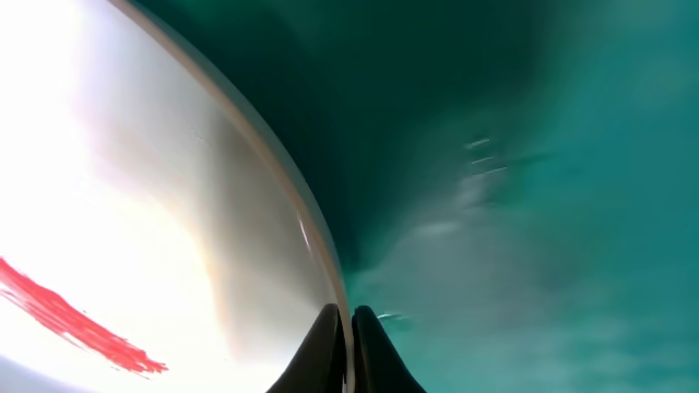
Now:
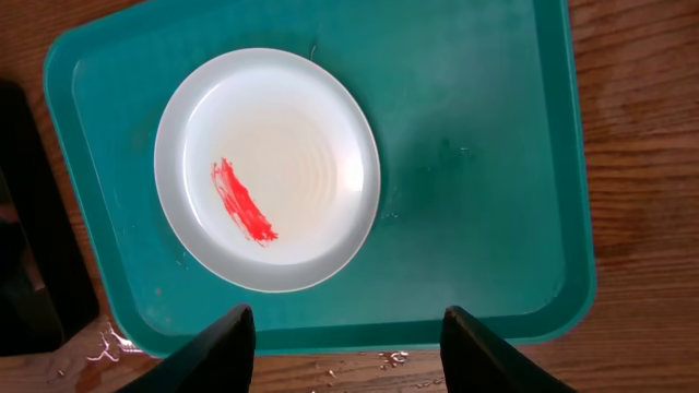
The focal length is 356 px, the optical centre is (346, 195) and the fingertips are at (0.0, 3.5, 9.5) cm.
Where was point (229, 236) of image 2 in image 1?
[74, 364]
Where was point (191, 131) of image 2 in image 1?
out of view
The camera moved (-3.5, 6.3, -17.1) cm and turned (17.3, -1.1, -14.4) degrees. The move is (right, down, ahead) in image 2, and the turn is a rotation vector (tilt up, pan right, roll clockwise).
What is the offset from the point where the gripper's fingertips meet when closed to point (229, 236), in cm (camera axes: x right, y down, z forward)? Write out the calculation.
Same point in image 1: (74, 364)
Lens distortion: small
Corrected for the turn = (74, 364) rotated by (-17.3, 1.1, 14.4) degrees = (-17, 423)
Disparity in x = -17 - 229 = -246 px
Pixels from centre = -17 - 346 = -363 px
Depth = (focal length * move right - pixels from centre * move ahead) / disparity = (356 * (-3.5) - (-363) * (-17.1)) / (-246) = (-1246 - 6207.3) / (-246) = -7453.3 / (-246) = 30.3 cm
Right of the camera = (x - centre x) * depth / focal length = (229 - 346) * 30.3 / 356 = -10.0 cm
Down from the camera = (y - centre y) * depth / focal length = (236 - 195) * 30.3 / 356 = 3.5 cm
From the fingertips = (right, down, depth) - fingertips = (-10.0, 3.5, 30.3) - (0.0, 3.5, 9.5) = (-10.0, 0.0, 20.8) cm
Would the fingertips close on that exact spot? no
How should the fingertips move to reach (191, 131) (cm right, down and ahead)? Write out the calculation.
Same point in image 1: out of view, so can't triangulate
Estimated depth ≈ 29.0 cm
Right of the camera = (x - centre x) * depth / focal length = (191 - 346) * 29.0 / 356 = -12.6 cm
Down from the camera = (y - centre y) * depth / focal length = (131 - 195) * 29.0 / 356 = -5.2 cm
From the fingertips = (right, down, depth) - fingertips = (-12.6, -5.2, 29.0) - (0.0, 3.5, 9.5) = (-12.6, -8.7, 19.5) cm
Would the fingertips close on that exact spot? no
